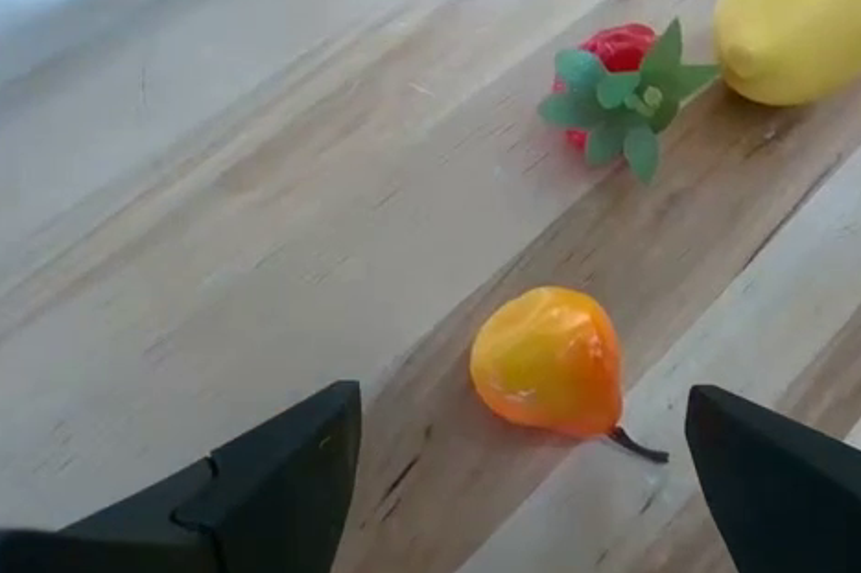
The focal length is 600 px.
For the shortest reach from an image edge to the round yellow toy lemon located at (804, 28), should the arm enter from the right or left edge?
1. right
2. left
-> 1
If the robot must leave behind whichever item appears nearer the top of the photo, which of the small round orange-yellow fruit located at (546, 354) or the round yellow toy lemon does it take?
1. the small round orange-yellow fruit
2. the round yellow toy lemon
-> 1
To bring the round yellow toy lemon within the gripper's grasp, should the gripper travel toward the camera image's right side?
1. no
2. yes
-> 2
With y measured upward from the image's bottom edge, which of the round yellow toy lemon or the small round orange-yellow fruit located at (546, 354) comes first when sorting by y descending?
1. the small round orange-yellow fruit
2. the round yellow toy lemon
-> 2
